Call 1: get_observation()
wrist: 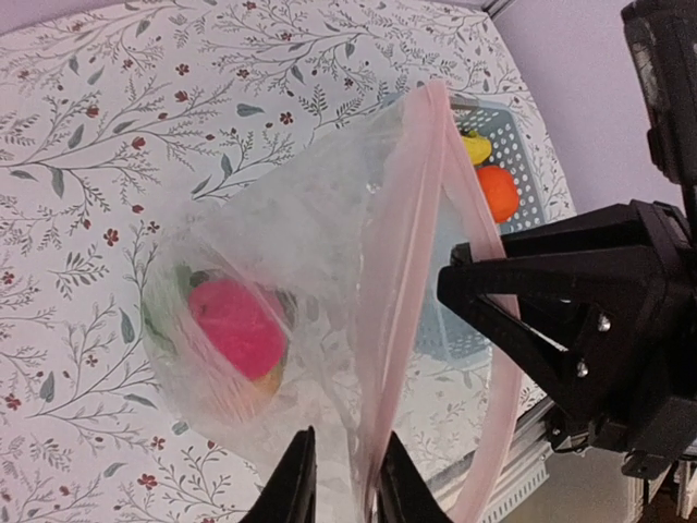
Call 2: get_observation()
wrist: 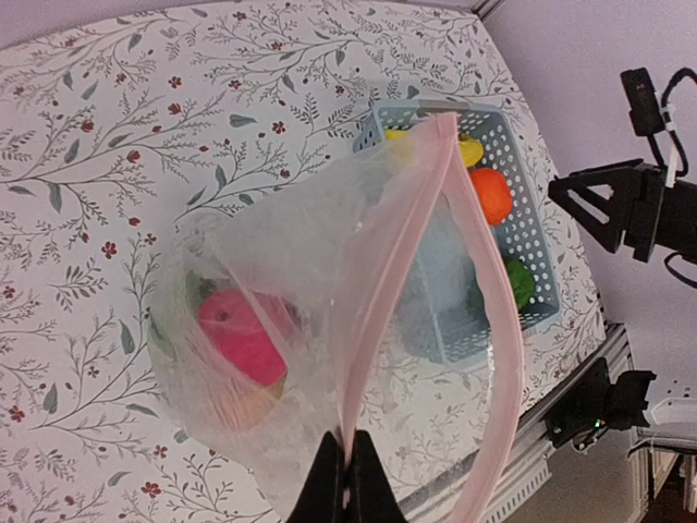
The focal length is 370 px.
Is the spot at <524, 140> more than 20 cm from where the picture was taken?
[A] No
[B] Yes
B
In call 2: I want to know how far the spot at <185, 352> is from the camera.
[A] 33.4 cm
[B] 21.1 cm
A
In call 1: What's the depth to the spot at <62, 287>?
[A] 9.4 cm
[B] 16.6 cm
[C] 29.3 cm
C
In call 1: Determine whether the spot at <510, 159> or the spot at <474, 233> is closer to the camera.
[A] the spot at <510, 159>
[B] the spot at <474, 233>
B
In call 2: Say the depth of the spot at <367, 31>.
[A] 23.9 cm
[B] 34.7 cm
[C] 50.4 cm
C
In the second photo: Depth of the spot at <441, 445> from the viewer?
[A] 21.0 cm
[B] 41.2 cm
B
